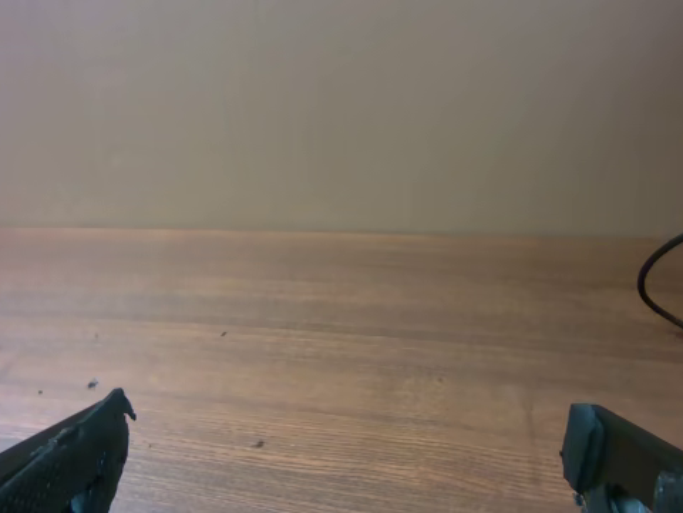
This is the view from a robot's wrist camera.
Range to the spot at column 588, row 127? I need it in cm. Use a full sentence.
Seen from the camera, the spot at column 588, row 127 lies at a depth of 53.5 cm.
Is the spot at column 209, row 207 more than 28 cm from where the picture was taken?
Yep
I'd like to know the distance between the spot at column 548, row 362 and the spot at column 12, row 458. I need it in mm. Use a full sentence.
Taking depth into account, the spot at column 548, row 362 and the spot at column 12, row 458 are 383 mm apart.
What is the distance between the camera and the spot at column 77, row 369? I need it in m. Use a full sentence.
From the lens, the spot at column 77, row 369 is about 0.407 m away.
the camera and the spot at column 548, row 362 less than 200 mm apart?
Nope
